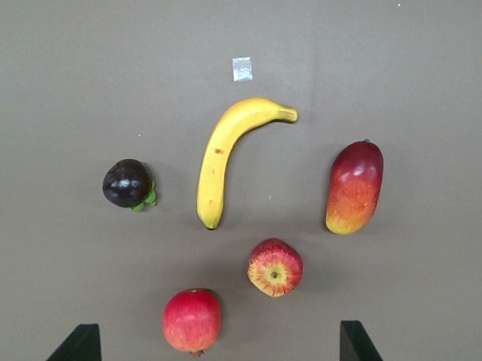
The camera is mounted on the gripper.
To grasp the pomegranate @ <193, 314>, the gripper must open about 7.3 cm.
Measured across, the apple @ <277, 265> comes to 6.7 cm.
